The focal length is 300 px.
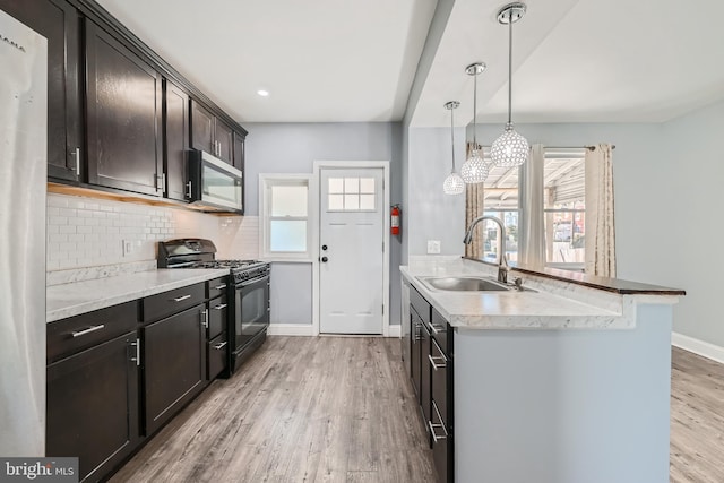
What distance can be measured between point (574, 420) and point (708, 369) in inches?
119

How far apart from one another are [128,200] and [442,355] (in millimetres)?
2534

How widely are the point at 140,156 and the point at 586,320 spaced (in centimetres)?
268

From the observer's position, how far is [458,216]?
10.2ft

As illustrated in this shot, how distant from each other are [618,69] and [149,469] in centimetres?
433

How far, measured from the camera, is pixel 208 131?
9.59ft

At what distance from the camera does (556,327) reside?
3.79ft

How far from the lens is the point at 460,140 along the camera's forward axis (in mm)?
3100

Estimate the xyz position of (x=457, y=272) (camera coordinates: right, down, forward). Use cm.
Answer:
(85, 27, 270)

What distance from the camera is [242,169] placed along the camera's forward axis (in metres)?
3.71

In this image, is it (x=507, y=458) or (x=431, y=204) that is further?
(x=431, y=204)

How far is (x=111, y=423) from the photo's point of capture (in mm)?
1450

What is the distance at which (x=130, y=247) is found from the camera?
2395 millimetres

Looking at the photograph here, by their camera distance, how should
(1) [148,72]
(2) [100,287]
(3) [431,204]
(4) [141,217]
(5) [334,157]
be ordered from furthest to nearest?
1. (5) [334,157]
2. (3) [431,204]
3. (4) [141,217]
4. (1) [148,72]
5. (2) [100,287]

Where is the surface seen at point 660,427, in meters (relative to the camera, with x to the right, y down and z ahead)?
(1.12, 0.70, 1.14)

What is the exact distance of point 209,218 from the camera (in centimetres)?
355

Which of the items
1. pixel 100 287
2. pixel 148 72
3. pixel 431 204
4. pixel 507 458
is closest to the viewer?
pixel 507 458

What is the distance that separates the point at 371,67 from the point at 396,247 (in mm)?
1961

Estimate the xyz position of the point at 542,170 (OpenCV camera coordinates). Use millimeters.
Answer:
(2185, -863, 3664)

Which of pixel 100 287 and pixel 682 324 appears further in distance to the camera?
pixel 682 324

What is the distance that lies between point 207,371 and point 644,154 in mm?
5248

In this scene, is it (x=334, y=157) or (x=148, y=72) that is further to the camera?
(x=334, y=157)

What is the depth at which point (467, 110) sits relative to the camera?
275 centimetres
